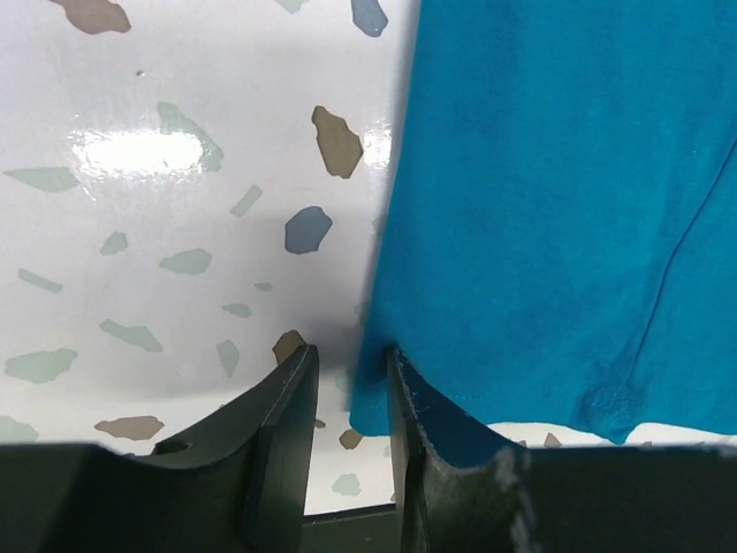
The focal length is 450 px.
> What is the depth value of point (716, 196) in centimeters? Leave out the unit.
14.7
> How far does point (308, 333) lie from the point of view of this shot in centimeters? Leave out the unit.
14.7
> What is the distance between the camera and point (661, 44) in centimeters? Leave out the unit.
11.8
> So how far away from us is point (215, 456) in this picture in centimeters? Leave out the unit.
6.4
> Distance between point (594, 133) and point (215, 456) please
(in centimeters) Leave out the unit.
12.7
